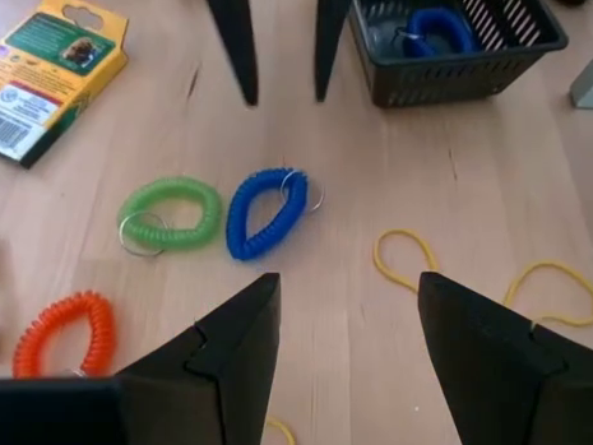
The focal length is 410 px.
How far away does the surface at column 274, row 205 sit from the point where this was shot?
about 0.234 meters
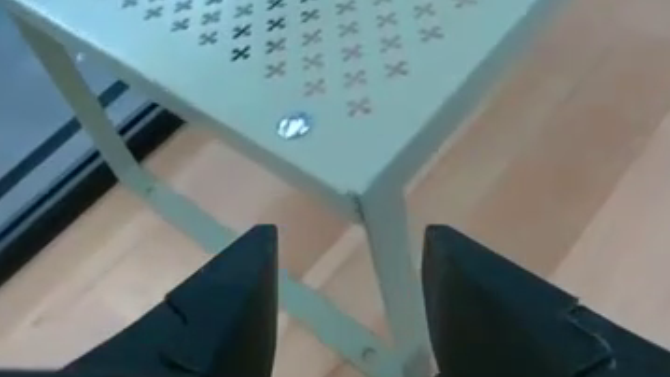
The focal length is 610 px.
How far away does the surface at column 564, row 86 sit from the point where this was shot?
about 0.345 meters
